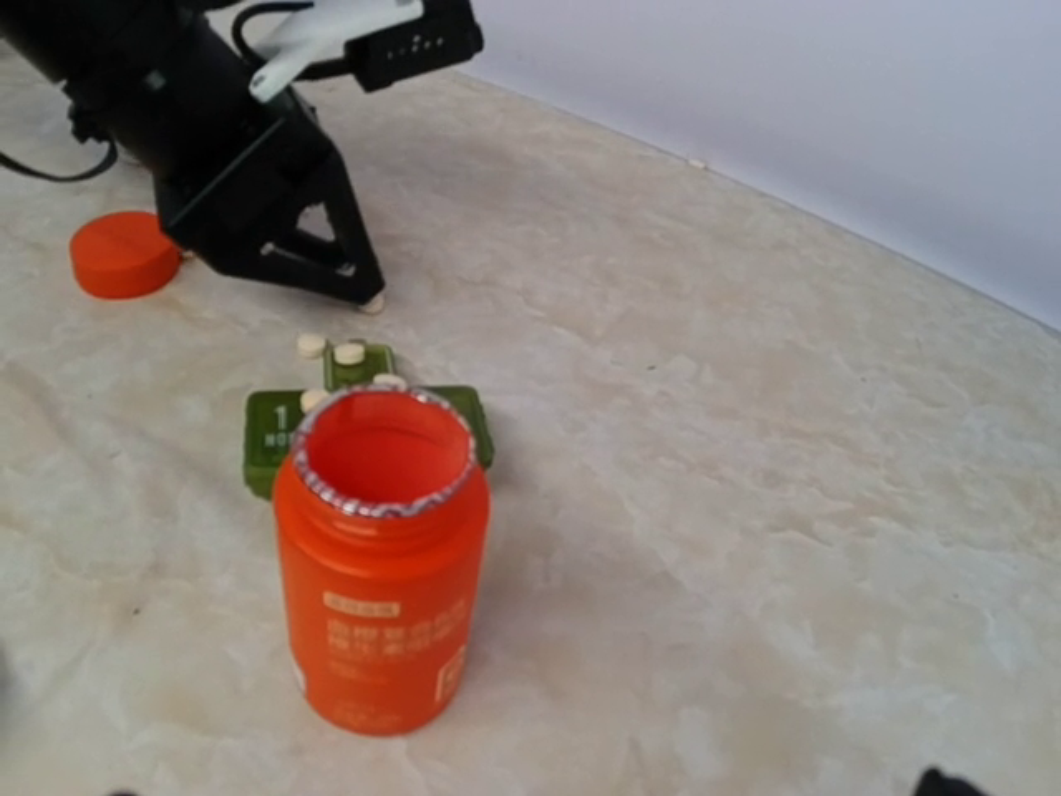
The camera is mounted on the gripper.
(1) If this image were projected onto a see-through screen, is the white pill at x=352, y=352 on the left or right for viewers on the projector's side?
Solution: left
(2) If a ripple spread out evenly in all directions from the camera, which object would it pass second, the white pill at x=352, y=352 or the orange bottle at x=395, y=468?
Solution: the white pill
